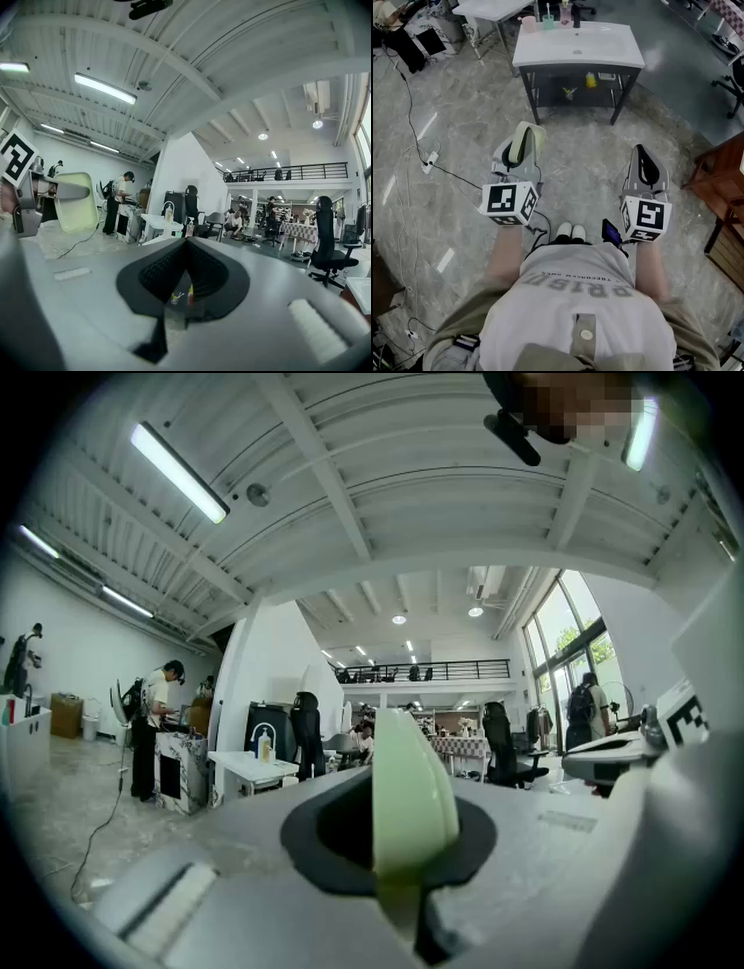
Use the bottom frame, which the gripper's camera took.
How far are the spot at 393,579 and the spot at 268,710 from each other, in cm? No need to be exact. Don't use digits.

Five hundred eighty-five centimetres.

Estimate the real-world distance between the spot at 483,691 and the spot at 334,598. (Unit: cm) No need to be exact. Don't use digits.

Six hundred sixty-two centimetres.

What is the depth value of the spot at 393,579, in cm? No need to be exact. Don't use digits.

Five hundred seventy-eight centimetres.

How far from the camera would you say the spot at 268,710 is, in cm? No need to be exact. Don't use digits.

One hundred seventy-three centimetres.

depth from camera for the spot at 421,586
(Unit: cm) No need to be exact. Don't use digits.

Five hundred eighty-two centimetres.

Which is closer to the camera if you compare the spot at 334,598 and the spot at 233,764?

The spot at 233,764.

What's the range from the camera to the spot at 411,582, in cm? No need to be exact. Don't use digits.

Five hundred sixty-six centimetres.

